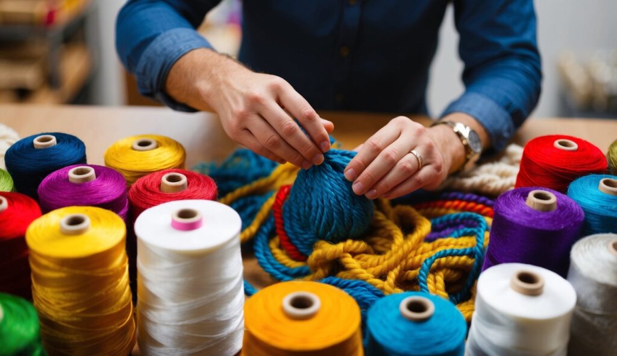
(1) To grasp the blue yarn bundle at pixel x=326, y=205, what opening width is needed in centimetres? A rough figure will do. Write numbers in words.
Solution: Nine centimetres.
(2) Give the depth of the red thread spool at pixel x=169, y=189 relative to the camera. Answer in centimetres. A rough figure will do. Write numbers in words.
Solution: Ninety-one centimetres.
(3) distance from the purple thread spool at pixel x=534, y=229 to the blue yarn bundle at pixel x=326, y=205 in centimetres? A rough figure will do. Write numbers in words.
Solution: Twenty-two centimetres.
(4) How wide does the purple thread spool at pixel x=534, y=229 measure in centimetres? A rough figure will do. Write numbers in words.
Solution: Nine centimetres.
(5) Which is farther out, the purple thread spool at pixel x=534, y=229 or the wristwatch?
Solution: The wristwatch.
